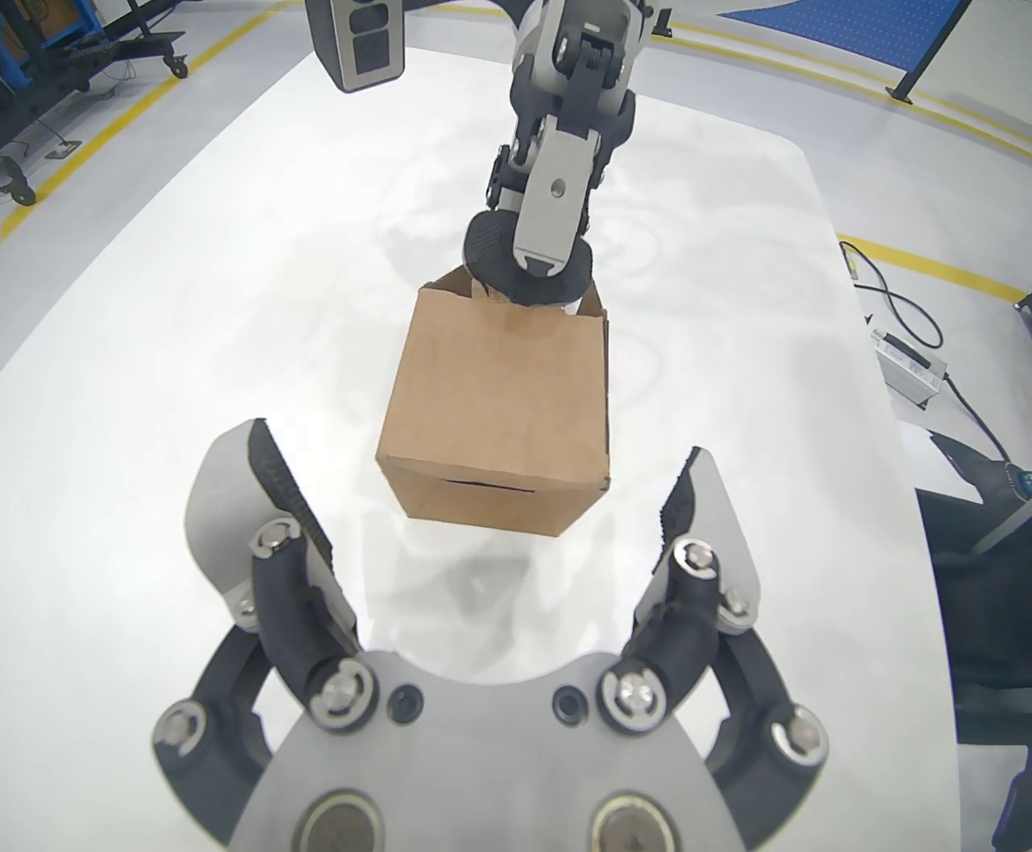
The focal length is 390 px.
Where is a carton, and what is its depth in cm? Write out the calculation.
Position in the image: (500, 420)
Edges: (393, 388), (608, 413)
Size in pixels = √((608 - 393)² + (413 - 388)²) = 216 px
Real size ≈ 7.9 cm
Distance = focal length × real size / size in pixels = 390 × 7.9 / 216 = 14.3 cm
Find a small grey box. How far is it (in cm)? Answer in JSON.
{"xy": [907, 364], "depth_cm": 99.0}
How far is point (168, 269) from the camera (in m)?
0.261
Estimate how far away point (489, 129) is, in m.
0.369
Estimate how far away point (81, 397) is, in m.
0.212
